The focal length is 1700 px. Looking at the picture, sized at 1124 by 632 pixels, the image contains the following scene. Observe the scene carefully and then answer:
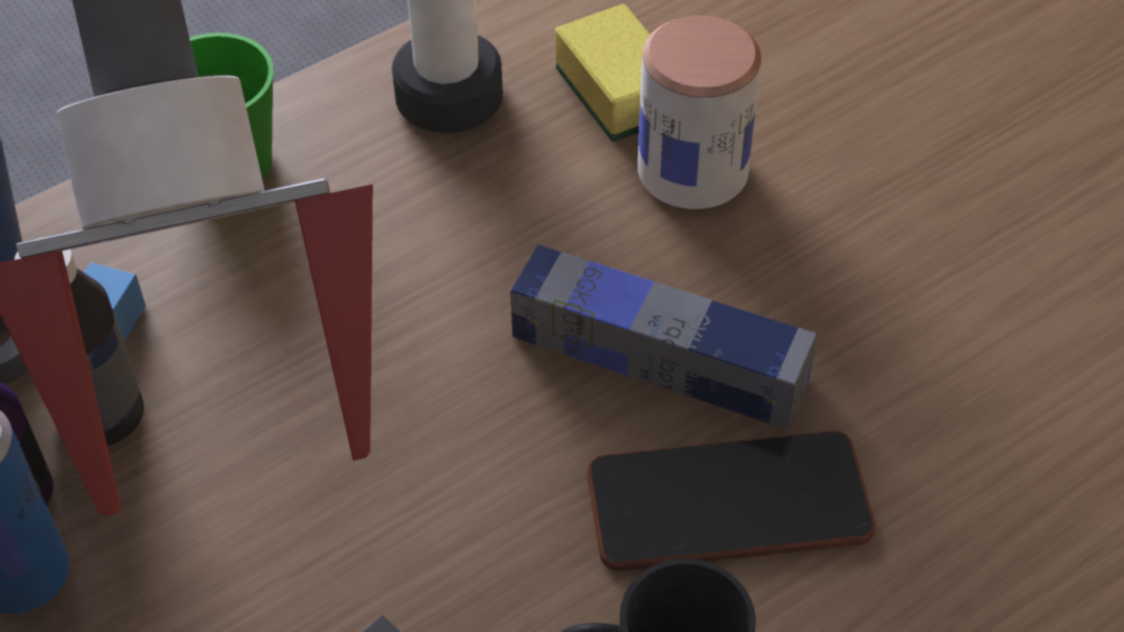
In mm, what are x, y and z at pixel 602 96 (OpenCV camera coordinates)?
(27, -147, 1143)

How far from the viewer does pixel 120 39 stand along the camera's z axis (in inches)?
25.84

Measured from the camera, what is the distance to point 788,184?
113.4 cm

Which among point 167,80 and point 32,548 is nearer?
point 167,80

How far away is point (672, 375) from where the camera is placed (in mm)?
1014

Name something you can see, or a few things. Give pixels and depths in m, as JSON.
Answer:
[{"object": "can", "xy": [697, 111], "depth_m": 1.045}, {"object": "box", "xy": [662, 335], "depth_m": 0.996}]

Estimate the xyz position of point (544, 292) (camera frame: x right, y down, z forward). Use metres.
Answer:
(-0.010, -0.014, 1.017)

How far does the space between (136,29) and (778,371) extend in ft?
1.495

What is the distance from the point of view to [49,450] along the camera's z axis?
1002mm

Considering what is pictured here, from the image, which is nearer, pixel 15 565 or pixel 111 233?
pixel 111 233

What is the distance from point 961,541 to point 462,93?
1.450 feet

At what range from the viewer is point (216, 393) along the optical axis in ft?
3.373

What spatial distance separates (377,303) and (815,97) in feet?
1.137

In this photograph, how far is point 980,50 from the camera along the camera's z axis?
3.989ft

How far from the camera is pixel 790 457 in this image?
986 mm

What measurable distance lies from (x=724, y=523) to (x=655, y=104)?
271mm

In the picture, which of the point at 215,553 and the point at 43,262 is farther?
the point at 215,553

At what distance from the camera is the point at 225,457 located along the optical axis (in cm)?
99.8
